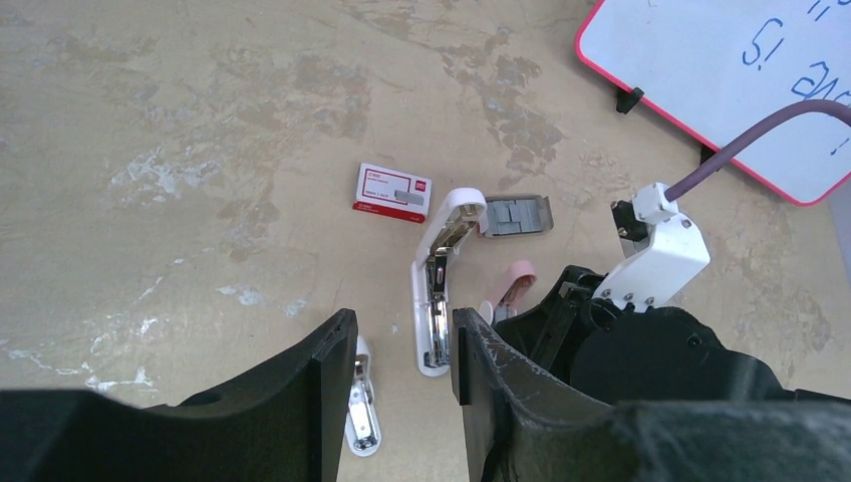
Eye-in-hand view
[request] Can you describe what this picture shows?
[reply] A robot gripper is above a mottled beige surface with staplers, a red and white box, an open grey container and part of a whiteboard with writing on it.
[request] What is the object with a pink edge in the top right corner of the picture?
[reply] A whiteboard with handwriting
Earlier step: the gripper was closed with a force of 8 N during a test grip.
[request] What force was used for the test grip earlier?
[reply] 8 N
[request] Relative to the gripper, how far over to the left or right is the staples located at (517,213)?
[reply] 95 millimetres right.
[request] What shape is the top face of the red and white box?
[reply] It is rectangular.
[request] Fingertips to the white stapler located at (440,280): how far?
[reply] 222 millimetres.
